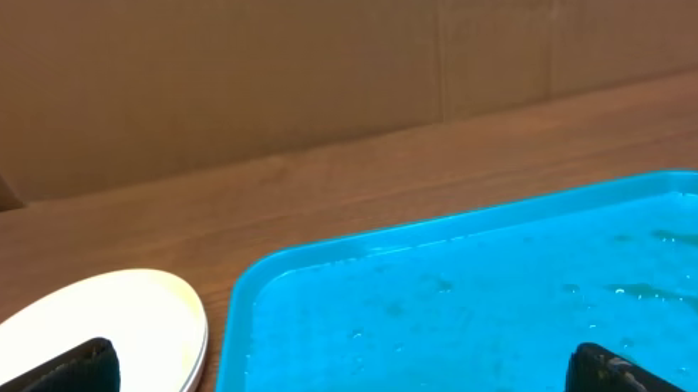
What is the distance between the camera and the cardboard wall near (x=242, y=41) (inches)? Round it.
22
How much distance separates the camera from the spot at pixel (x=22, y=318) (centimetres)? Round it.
36
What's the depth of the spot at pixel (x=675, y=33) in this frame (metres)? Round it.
0.59
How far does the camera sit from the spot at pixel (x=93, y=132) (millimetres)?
613
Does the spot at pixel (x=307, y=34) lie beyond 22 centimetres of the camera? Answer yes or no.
yes
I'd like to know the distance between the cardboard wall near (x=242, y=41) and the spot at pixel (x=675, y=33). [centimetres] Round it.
55
